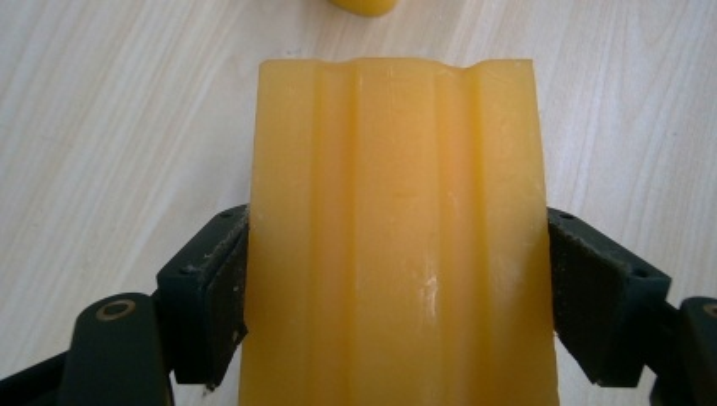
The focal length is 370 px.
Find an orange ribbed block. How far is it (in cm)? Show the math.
Position in the image: (399, 310)
Endpoints: (251, 232), (547, 232)
Span in the image = 547 - 251 = 296 px
Real span ≈ 6.5 cm
Distance from the camera = focal length · real span / span in the image = 370 · 6.5 / 296 = 8.1 cm
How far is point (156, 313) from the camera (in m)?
0.064
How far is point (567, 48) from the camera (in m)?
0.174
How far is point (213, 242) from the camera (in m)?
0.074
